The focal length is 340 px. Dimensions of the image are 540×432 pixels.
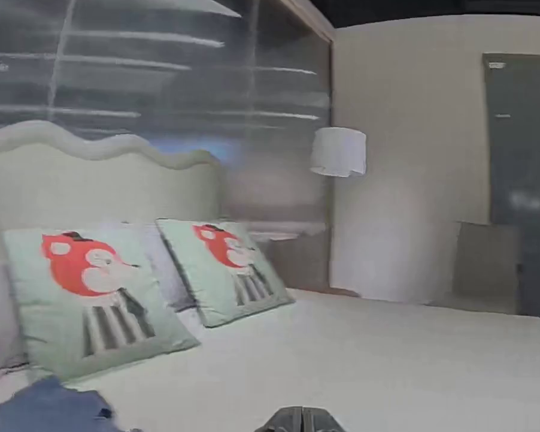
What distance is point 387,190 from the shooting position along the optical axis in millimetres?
2759

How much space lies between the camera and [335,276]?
2.948 m

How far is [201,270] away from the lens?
1056 mm

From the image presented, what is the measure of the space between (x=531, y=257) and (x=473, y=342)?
2003mm

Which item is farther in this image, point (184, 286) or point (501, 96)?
point (501, 96)

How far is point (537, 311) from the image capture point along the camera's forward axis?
2047 millimetres

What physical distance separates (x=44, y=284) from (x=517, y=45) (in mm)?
3386

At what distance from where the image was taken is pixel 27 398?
43.6 centimetres

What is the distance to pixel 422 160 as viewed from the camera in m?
2.614

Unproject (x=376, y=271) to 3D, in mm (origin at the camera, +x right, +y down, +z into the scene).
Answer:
(900, 464, 2763)

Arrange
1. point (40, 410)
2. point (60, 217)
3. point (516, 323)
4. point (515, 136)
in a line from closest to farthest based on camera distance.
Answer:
1. point (40, 410)
2. point (516, 323)
3. point (60, 217)
4. point (515, 136)

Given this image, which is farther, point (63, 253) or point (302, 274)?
point (302, 274)

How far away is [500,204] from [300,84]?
6.072 ft

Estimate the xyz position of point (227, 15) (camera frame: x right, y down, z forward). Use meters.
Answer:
(-0.287, -1.223, 1.873)

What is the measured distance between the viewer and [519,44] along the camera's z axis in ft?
7.077

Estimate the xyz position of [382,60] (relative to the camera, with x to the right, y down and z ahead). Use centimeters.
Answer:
(98.3, -145.7, 282.8)

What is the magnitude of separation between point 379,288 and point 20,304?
8.652 feet

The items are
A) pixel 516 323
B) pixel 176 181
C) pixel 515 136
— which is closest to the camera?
pixel 516 323

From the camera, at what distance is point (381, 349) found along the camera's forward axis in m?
0.762

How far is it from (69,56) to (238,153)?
1.097 metres

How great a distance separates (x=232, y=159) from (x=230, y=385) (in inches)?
58.92

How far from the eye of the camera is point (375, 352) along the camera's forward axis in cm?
74.5

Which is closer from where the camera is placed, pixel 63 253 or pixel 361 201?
pixel 63 253
